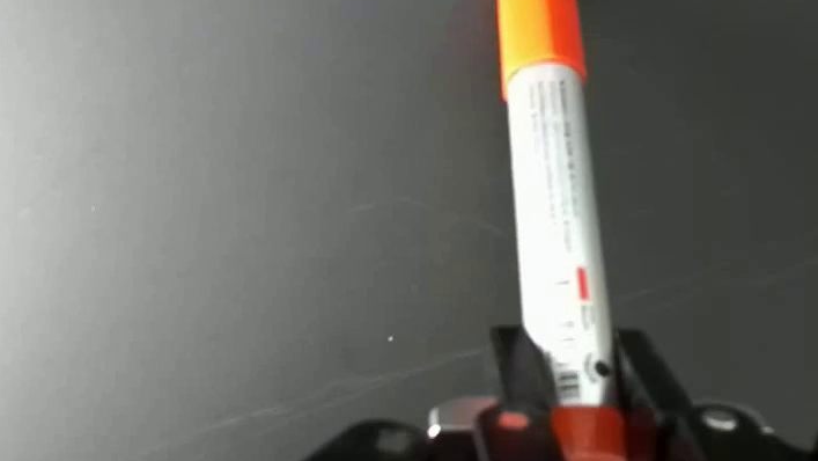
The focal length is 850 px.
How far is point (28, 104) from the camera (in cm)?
22.3
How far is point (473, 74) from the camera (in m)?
0.232
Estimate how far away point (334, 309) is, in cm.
24.3
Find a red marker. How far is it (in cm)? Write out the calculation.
Position in the image: (557, 206)
Opposite edges: (514, 207), (595, 199)
Apparent size = sqrt((595 - 514)**2 + (207 - 199)**2) = 81 px
Physical size ~ 1.6 cm
Depth = focal length * physical size / apparent size = 850 * 1.6 / 81 = 16.8 cm
